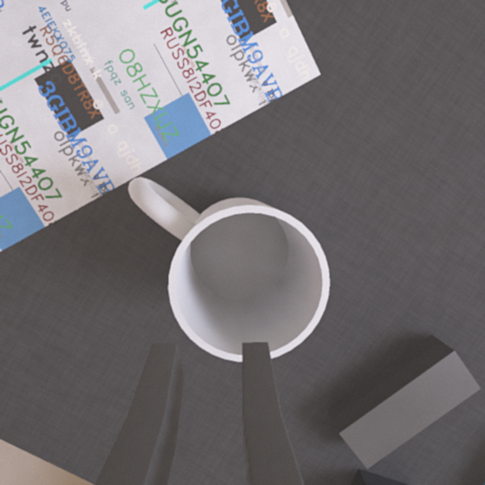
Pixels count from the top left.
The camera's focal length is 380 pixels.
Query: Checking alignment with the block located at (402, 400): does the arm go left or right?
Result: right
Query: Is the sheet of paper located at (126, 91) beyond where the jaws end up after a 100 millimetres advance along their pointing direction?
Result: yes
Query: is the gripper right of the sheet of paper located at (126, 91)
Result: yes
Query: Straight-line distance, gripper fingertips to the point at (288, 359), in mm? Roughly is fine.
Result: 155
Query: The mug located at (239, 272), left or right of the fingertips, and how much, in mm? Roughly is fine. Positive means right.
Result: +8
